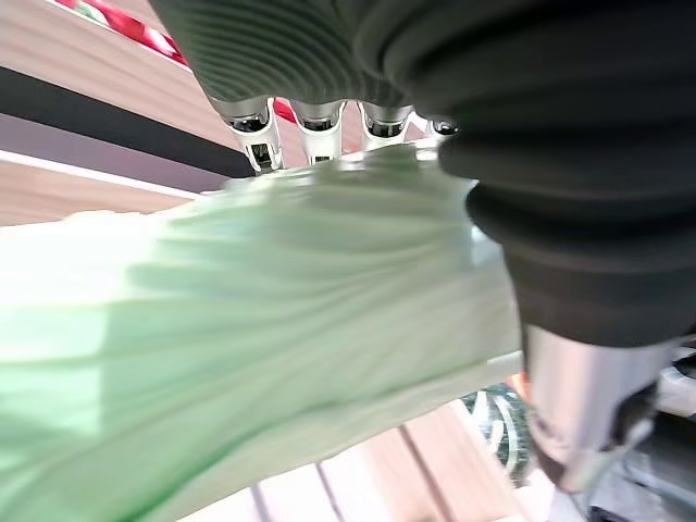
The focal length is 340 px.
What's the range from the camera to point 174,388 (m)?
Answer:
around 0.094 metres
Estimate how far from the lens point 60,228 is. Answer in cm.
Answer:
around 10.8 centimetres
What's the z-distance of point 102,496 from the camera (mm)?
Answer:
around 84 millimetres
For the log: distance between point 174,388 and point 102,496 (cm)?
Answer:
around 2.9 centimetres
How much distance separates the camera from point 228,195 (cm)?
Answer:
around 11.5 centimetres
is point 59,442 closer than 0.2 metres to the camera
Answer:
yes
